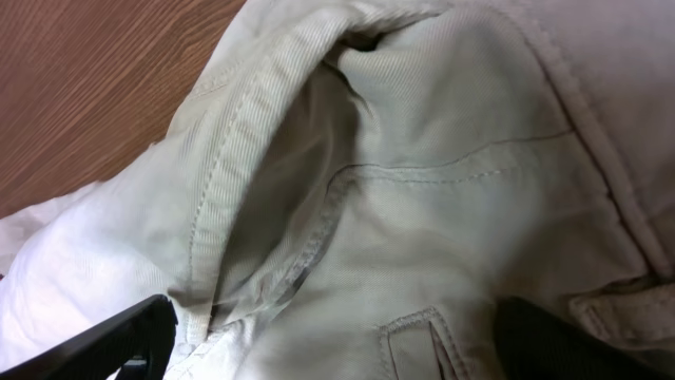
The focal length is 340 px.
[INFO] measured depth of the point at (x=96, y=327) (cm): 7.2
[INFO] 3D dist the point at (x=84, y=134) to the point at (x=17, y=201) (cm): 14.1
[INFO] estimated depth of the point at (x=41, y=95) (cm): 29.9
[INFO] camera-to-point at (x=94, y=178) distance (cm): 27.7
